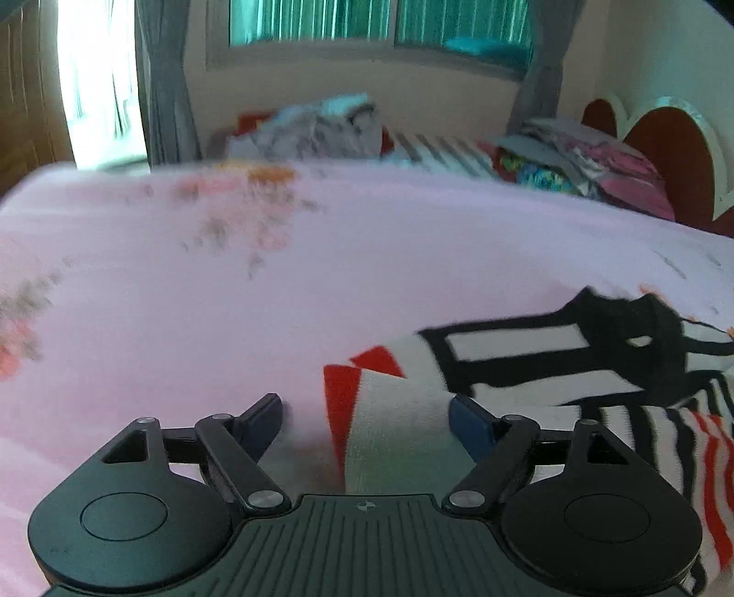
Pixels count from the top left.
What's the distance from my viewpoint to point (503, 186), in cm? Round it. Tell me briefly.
From the viewpoint of this photo, point (503, 186) is 39cm away.
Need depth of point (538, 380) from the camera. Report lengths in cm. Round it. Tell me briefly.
The distance between the lens and point (538, 380) is 18cm.
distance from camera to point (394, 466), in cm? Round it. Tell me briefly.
The distance from the camera to point (394, 466) is 13cm.
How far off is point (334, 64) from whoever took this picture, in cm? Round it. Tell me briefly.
From the lens, point (334, 64) is about 127cm away.
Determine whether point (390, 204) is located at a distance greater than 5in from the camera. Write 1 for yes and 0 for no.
1
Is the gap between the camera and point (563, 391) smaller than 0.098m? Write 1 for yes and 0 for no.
0
